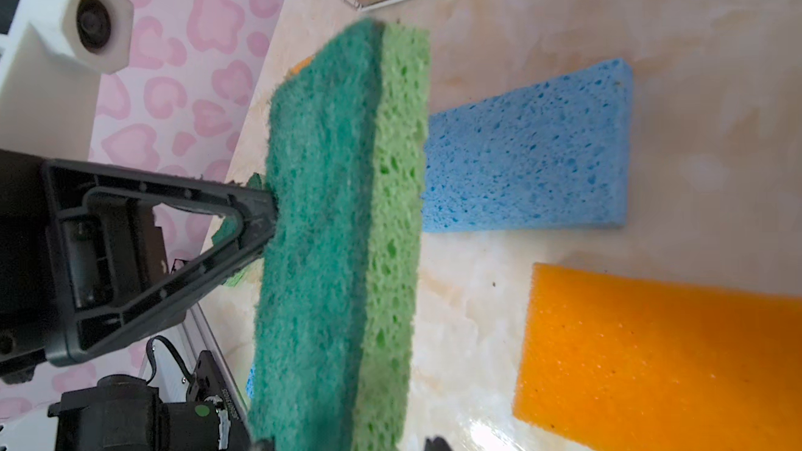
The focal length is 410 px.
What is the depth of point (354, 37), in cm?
9.5
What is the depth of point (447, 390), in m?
0.245
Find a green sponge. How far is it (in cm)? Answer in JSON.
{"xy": [347, 117], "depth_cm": 9.5}
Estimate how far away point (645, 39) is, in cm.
19.9
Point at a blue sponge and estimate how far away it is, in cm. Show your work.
Pixel: (526, 153)
Edges: (525, 87), (530, 227)
Size in pixels = √((530 - 525)² + (227 - 87)²) = 140 px
Actual size ≈ 7.4 cm
Distance = focal length · actual size / size in pixels = 410 · 7.4 / 140 = 21.7 cm
